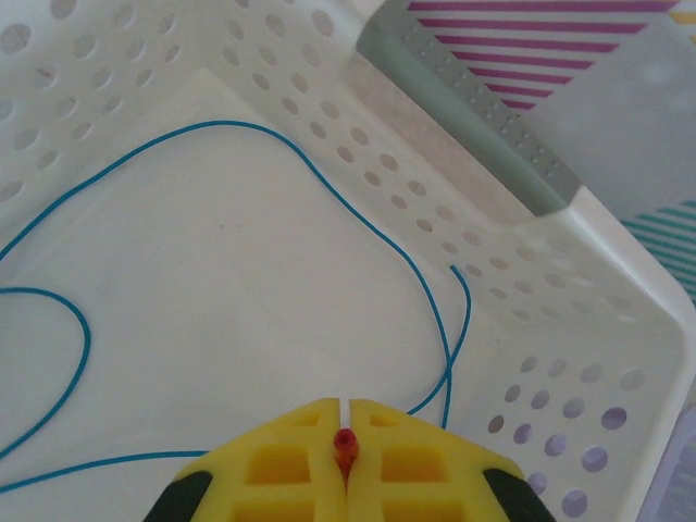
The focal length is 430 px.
straight-line distance the spot at pixel (278, 362) to the white basket at (523, 359): 10.7 centimetres
the spot at pixel (225, 378) to the spot at pixel (60, 73) dist: 11.5 centimetres
lens-to-white basket at (523, 359) distance: 18.7 centimetres
shallower of the spot at pixel (225, 378) and the spot at pixel (60, 73): the spot at pixel (60, 73)
the spot at pixel (161, 66) depth value: 16.0 centimetres
